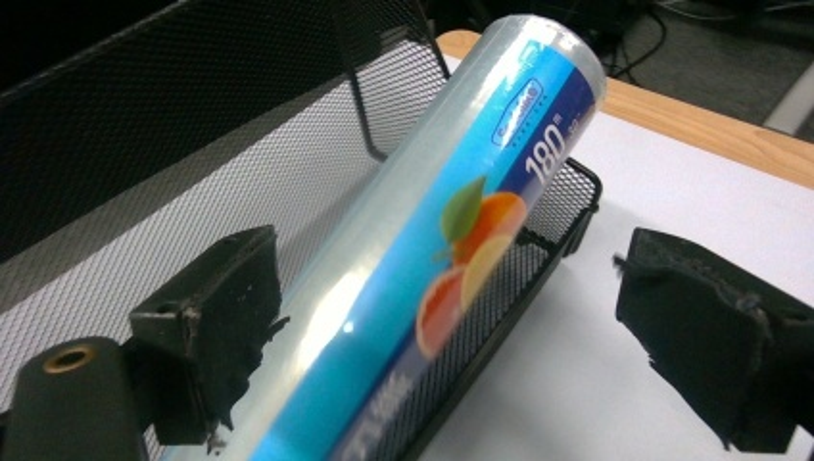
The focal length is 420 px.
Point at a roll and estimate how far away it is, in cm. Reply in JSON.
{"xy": [452, 239], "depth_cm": 14.7}
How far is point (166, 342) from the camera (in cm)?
5.9
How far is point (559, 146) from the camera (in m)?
0.164
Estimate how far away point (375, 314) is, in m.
0.139
